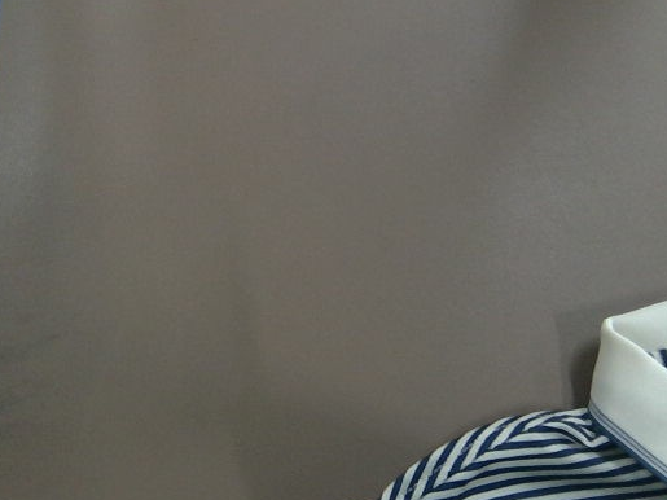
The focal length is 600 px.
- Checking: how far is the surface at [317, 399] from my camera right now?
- 26.9 cm
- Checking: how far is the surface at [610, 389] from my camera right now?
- 26.5 cm
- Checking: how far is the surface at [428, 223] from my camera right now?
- 30.0 cm
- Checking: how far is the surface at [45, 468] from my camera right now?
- 25.7 cm
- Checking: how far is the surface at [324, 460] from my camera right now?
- 26.0 cm
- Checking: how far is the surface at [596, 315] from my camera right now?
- 28.5 cm
